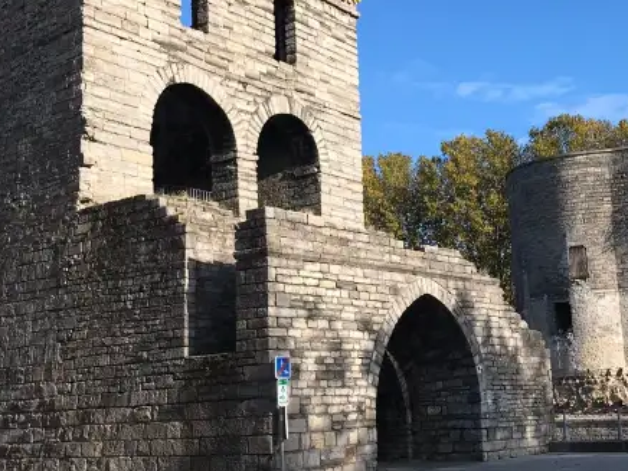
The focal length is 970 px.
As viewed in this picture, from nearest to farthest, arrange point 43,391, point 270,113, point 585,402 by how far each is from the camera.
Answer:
point 43,391, point 270,113, point 585,402

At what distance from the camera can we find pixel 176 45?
743 inches

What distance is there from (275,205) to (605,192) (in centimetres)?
1545

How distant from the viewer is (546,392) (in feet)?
68.6

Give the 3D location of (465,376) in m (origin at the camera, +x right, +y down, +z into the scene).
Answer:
(2.98, 2.77, 18.96)

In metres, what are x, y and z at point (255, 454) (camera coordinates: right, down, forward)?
(-0.83, 3.15, 14.19)

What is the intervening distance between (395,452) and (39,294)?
761cm

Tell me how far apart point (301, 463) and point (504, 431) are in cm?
647

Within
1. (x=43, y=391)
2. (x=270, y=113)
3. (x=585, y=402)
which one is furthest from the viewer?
(x=585, y=402)

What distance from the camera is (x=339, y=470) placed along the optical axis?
15.1m

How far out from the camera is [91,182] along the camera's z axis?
56.3ft

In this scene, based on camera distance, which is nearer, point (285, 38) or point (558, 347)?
point (285, 38)

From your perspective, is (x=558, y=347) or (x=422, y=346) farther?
(x=558, y=347)

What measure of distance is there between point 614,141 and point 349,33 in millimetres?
24842

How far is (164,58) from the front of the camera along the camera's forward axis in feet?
61.1

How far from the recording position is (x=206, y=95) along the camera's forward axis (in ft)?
63.6

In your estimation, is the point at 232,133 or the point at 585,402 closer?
the point at 232,133

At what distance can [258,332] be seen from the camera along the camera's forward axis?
14.5 metres

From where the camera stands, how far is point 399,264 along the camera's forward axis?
17441 millimetres

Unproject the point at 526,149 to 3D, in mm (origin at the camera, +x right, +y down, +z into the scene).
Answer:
(10209, -4149, 45985)

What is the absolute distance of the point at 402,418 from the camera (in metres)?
19.7

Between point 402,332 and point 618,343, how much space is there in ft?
49.9

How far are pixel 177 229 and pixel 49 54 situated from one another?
4998 millimetres
